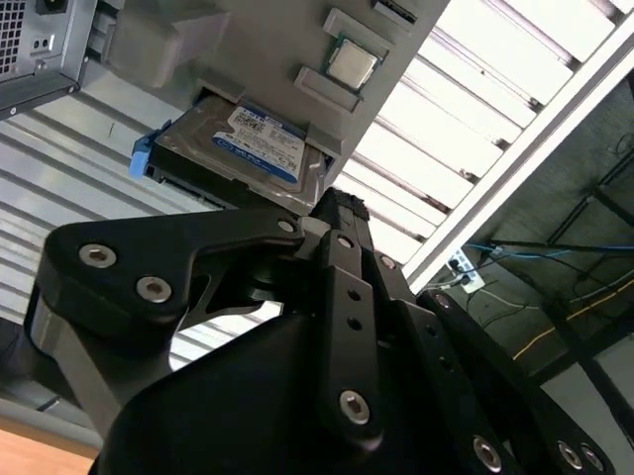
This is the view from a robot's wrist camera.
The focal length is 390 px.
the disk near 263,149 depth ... 10.5 in
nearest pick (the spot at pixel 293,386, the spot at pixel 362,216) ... the spot at pixel 293,386
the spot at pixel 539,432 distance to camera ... 3.2 in
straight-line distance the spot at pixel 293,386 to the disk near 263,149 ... 8.5 in
